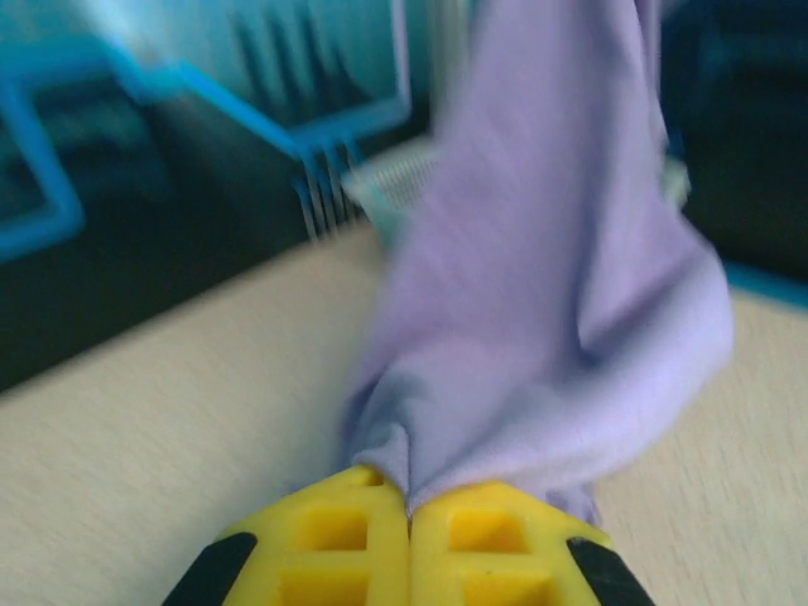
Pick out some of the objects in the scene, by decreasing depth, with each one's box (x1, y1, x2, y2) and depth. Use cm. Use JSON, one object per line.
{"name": "white plastic basket", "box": [342, 136, 691, 247], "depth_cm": 66.0}
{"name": "blue metal frame", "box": [162, 0, 412, 160], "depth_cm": 63.9}
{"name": "blue metal frame", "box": [0, 38, 152, 263], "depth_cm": 42.5}

